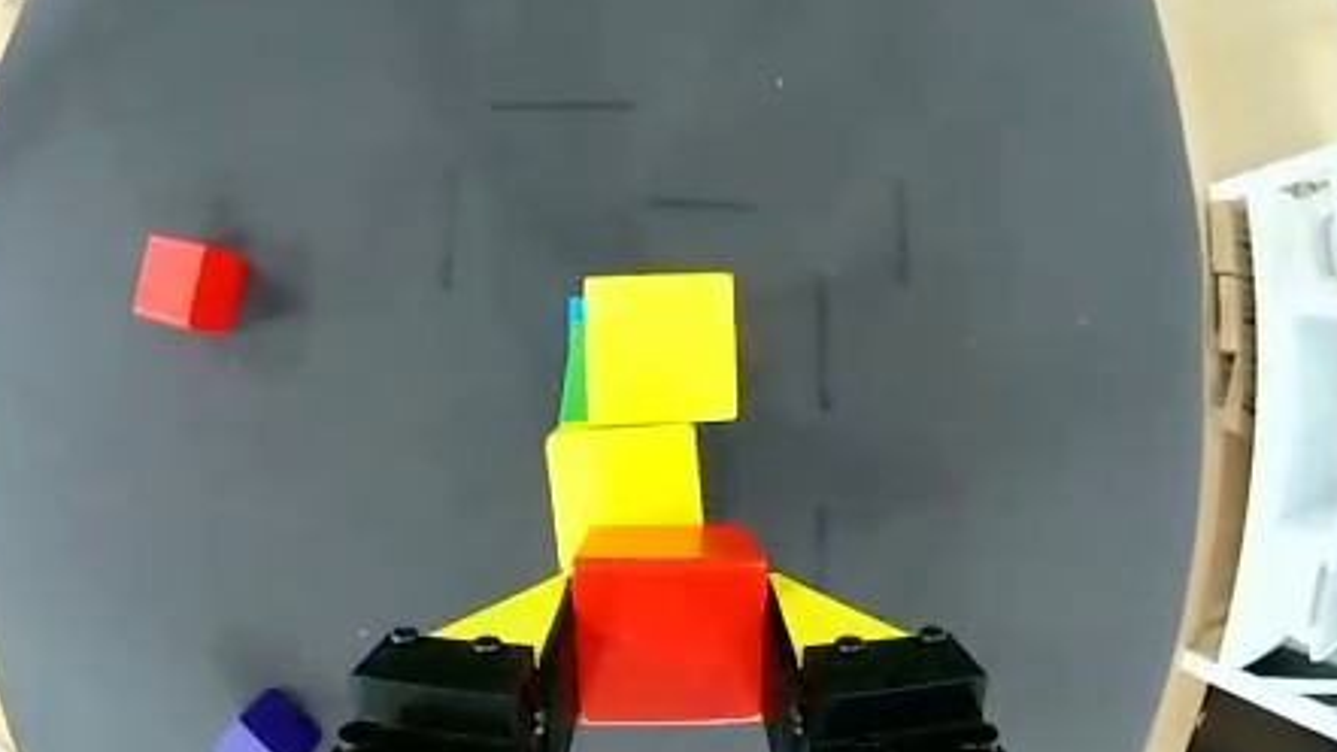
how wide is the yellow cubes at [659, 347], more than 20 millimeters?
yep
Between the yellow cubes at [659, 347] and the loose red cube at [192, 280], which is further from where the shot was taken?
The loose red cube, I'd say.
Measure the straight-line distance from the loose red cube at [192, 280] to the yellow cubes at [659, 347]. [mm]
Around 170 millimeters, point to point.
